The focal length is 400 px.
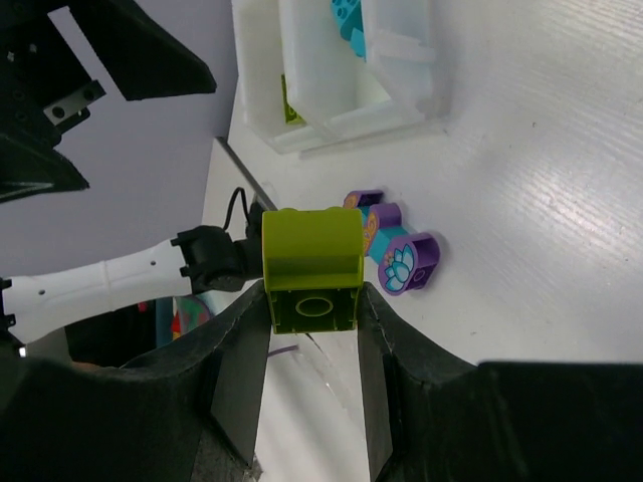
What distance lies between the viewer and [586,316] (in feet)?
0.888

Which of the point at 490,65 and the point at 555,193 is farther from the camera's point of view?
the point at 490,65

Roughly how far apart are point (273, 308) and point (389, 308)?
0.042m

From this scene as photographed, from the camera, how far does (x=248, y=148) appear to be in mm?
664

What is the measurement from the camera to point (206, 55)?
651 mm

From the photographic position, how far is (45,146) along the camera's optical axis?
13.8 cm

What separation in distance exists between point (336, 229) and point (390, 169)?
0.296 metres

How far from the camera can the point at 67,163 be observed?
0.139 meters

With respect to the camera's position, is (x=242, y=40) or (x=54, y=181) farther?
(x=242, y=40)

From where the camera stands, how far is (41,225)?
69.4 cm

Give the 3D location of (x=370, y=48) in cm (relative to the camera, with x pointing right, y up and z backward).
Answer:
(3.1, 14.3, -29.6)

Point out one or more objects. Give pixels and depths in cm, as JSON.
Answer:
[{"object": "single lime brick", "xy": [312, 265], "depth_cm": 12.3}]

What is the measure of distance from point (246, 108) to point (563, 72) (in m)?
0.343

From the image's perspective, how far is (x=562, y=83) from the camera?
0.263 meters

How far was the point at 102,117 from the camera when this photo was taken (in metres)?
0.633

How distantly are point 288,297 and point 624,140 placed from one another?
0.236m

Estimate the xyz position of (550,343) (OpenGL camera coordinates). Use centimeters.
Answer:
(16.6, -7.9, -29.4)

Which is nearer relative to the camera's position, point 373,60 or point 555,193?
point 555,193
